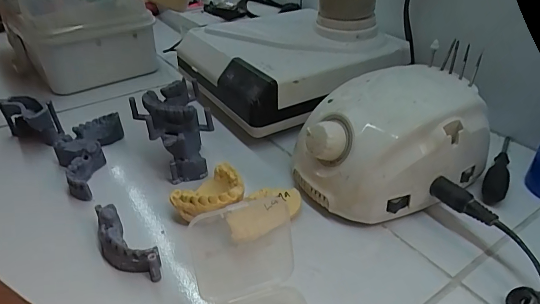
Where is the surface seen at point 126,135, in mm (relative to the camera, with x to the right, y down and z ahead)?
(-145, -17, 379)

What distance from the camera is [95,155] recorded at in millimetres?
334

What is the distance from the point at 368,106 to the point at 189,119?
142 millimetres

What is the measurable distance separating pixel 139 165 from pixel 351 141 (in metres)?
0.199

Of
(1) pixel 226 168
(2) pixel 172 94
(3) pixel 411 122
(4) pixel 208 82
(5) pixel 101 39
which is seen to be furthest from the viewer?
(5) pixel 101 39

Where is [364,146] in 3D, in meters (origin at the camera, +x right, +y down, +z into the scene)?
(0.066, -0.004, 0.260)

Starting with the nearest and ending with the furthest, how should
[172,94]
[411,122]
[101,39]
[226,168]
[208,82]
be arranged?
[411,122] < [226,168] < [172,94] < [208,82] < [101,39]

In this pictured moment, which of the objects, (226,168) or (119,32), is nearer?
(226,168)

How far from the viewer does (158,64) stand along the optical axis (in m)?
0.516

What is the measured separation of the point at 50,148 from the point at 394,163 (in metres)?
0.320

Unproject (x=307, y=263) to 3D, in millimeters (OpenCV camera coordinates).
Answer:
(28, 82, 277)

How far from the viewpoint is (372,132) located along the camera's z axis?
26.2 centimetres

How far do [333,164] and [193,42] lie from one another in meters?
0.236

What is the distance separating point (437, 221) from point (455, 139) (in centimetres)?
6.7

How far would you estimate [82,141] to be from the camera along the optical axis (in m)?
0.346

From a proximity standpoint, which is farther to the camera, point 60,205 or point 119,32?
point 119,32

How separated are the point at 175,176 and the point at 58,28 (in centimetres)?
23.2

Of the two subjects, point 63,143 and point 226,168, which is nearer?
point 226,168

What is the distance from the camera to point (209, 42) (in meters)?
0.418

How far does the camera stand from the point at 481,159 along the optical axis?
0.297 m

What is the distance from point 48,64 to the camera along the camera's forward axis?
0.430 m

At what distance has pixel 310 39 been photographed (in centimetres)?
41.1

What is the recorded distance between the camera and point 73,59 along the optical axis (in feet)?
1.437
